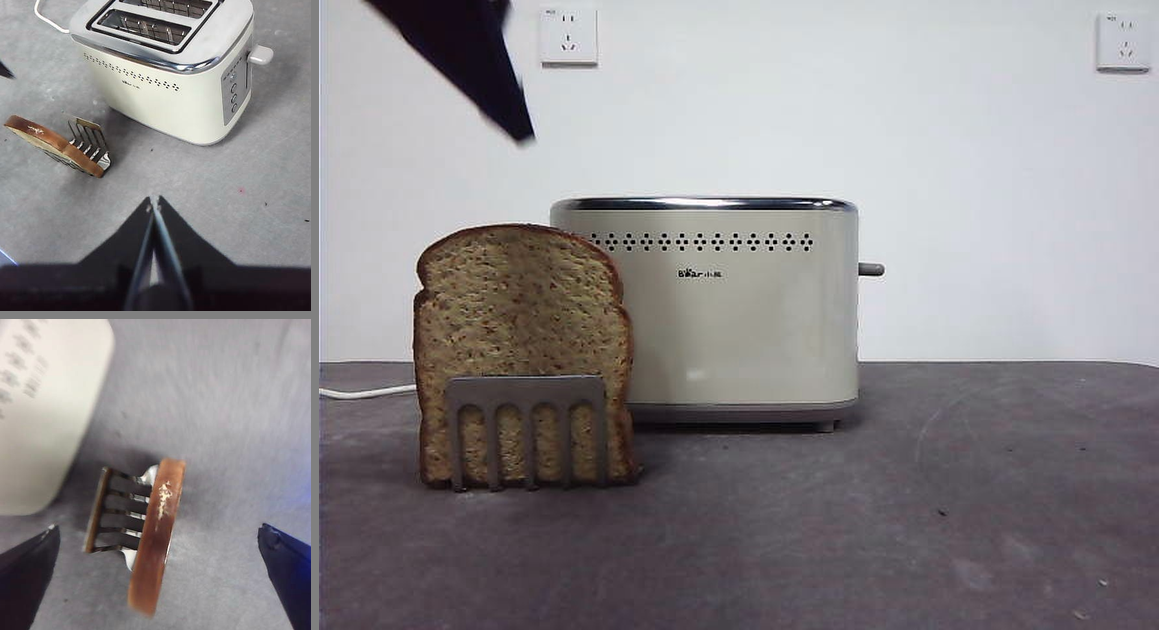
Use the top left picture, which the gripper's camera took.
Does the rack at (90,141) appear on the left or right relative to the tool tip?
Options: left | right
left
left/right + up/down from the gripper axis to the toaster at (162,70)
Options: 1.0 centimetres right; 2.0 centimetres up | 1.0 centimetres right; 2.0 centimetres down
1.0 centimetres right; 2.0 centimetres up
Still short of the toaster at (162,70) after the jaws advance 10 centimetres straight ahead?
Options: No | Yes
Yes
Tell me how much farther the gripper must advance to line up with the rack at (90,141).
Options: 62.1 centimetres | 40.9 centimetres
40.9 centimetres
